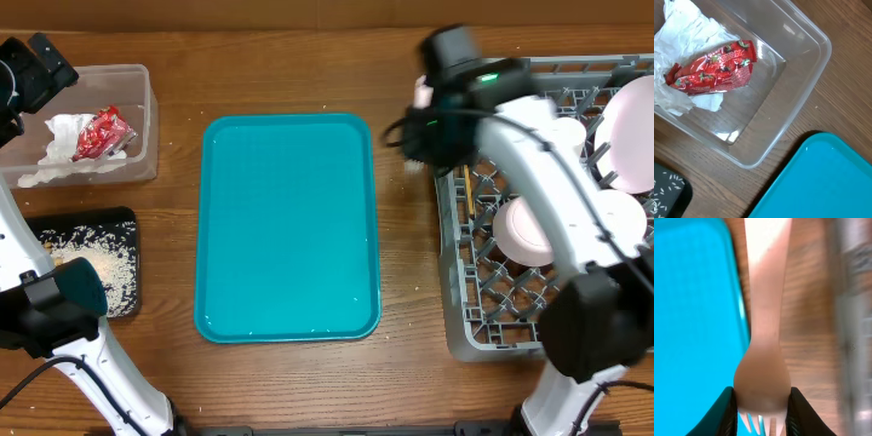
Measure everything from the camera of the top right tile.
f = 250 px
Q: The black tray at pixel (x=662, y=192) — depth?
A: Approximately 14 inches.
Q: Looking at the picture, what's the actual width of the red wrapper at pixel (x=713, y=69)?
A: 2 inches or so.
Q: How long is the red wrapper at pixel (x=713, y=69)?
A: 4 inches.
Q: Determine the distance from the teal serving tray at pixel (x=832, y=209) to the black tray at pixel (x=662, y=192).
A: Estimated: 11 inches.
